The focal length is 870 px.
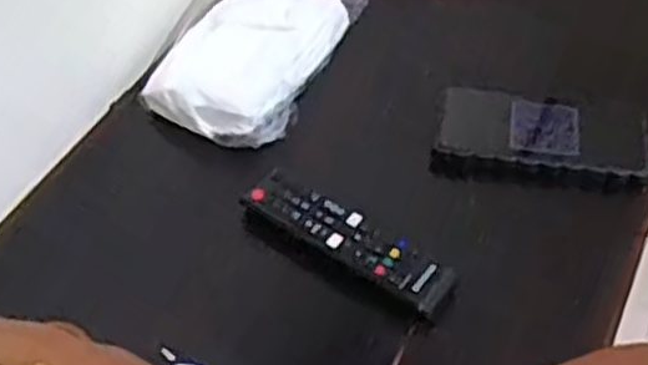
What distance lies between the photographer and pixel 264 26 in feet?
2.516

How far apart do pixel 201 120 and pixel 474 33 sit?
47.2 cm

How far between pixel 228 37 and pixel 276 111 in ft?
0.293

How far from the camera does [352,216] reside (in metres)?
0.637

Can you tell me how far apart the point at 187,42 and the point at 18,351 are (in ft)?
1.687

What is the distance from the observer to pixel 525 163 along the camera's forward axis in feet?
2.260

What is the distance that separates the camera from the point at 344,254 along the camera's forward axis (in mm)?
624

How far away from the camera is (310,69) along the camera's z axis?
2.474ft

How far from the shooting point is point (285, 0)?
79.1 cm

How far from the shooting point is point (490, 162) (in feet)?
2.290

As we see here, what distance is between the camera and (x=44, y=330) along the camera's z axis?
27.7 cm

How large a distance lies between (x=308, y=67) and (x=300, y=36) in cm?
3.2

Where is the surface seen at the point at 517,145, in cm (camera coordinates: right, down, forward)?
(15.5, -3.0, 69.1)

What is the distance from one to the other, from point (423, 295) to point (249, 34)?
289 millimetres

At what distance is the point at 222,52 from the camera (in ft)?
2.421

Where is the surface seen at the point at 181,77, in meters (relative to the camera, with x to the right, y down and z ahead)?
(-0.115, -0.086, 0.712)

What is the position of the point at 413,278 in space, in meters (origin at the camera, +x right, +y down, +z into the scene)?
(0.063, 0.066, 0.612)
